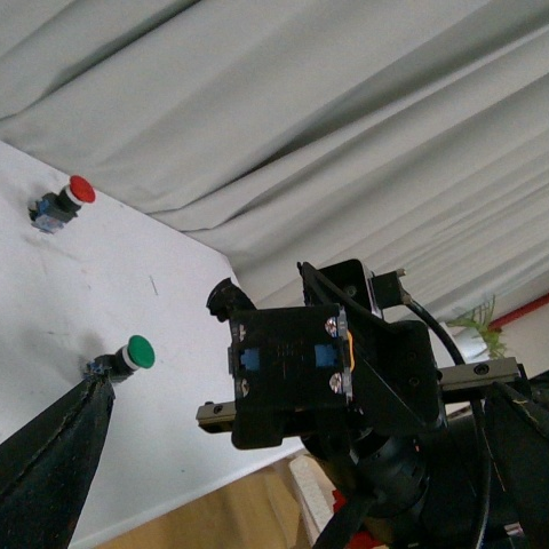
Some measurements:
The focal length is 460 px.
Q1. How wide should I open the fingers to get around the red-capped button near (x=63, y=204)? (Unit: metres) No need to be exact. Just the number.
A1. 0.04

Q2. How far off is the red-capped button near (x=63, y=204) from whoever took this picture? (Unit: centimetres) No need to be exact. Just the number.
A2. 54

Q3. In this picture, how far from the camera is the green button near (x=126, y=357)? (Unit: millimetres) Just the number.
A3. 470

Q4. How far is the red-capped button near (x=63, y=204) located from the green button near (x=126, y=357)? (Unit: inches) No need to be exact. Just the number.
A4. 8

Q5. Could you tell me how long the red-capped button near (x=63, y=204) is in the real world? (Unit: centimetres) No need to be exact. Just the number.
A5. 8

